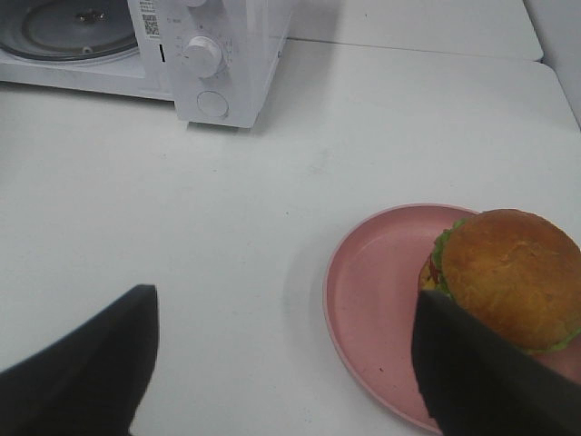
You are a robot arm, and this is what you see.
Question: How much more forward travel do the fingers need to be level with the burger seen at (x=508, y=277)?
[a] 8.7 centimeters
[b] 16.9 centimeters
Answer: [b]

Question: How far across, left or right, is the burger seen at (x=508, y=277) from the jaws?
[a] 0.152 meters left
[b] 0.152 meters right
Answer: [b]

